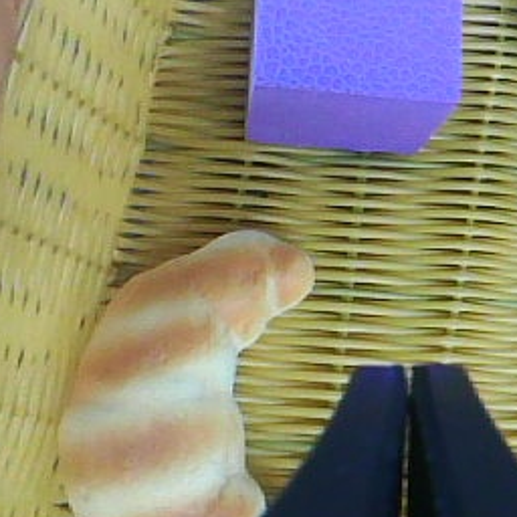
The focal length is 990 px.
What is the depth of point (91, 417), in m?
0.266
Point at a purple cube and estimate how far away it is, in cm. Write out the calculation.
Pixel: (358, 27)
Endpoints: (256, 18), (461, 34)
Apparent span = sqrt((461 - 256)^2 + (34 - 18)^2) = 206 px
Real span ≈ 6.0 cm
Depth = focal length * real span / apparent span = 990 * 6.0 / 206 = 28.8 cm
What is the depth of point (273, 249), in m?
0.306
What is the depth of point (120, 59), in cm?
31.8
